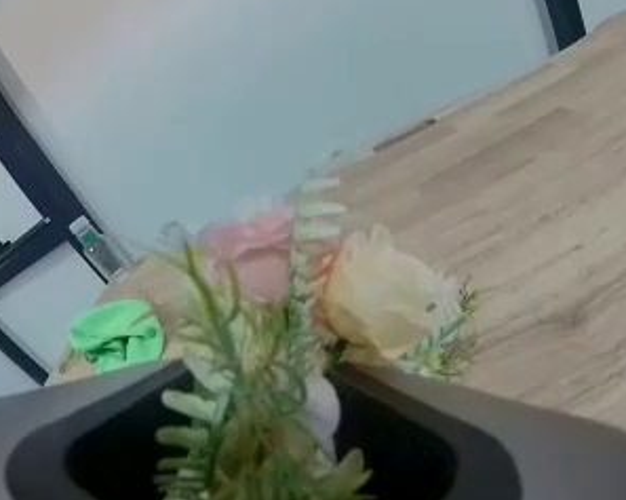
Please report the distance between the lens and the point at (407, 169). Tell me briefly. -> That's 451mm.
Please report the distance between the lens and the point at (285, 104). Tell me briefly. -> That's 838mm.
Please report the distance between the lens and the point at (334, 114). Tell me briefly. -> That's 875mm.
Please report the distance between the lens and the point at (487, 256). Tell me briefly. -> That's 275mm.
Please report the distance between the lens and the point at (32, 334). Tell me briefly. -> That's 1149mm.
Please report the distance between the lens and the point at (532, 138). Tell me briefly. -> That's 359mm.
Next, the distance between the point at (532, 138) and the point at (7, 136). Tell me briefly. -> 1237mm or so.
What's the distance to the point at (7, 136) from the camera position? Tell me briefly. -> It's 644mm away.
